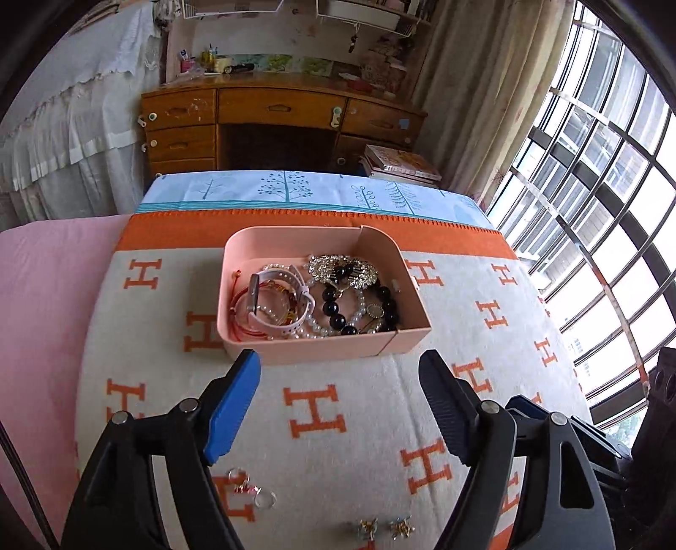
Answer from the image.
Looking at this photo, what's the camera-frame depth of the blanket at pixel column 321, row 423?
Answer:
0.193 m
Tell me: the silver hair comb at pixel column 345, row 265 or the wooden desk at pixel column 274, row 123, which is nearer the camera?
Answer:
the silver hair comb
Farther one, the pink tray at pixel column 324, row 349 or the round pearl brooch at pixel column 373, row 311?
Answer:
the round pearl brooch
